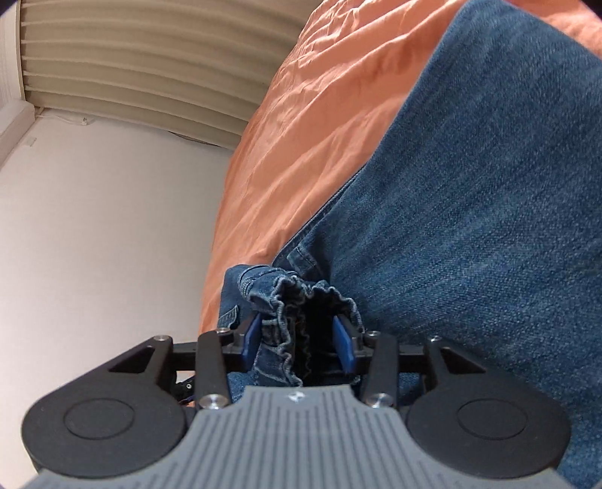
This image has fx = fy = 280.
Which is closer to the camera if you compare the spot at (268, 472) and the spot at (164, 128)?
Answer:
the spot at (268, 472)
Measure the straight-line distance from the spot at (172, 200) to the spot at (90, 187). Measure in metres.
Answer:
0.52 m
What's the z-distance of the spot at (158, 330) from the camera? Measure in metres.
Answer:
1.14 m
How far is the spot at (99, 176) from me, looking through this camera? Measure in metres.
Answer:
1.30 m
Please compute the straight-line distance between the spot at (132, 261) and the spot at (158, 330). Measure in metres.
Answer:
0.37 m
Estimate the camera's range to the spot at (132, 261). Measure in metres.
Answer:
1.21 m
